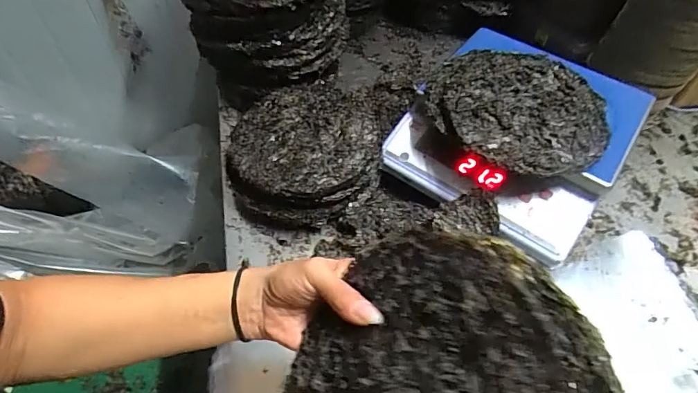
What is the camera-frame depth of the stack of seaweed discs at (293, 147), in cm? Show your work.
Edges: (224, 153), (380, 153)
Physical size across the view ≈ 22.3 cm
Apparent size = 380 − 224 = 156 px
Focal length ≈ 430 px
Depth = focal length × physical size ÷ apparent size = 430 × 22.3 ÷ 156 = 61.5 cm
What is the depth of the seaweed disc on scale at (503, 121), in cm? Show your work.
Edges: (439, 65), (603, 154)
Physical size across the view ≈ 24.1 cm
Apparent size = √((603 − 439)² + (154 − 65)²) = 187 px
Depth = focal length × physical size ÷ apparent size = 430 × 24.1 ÷ 187 = 55.4 cm
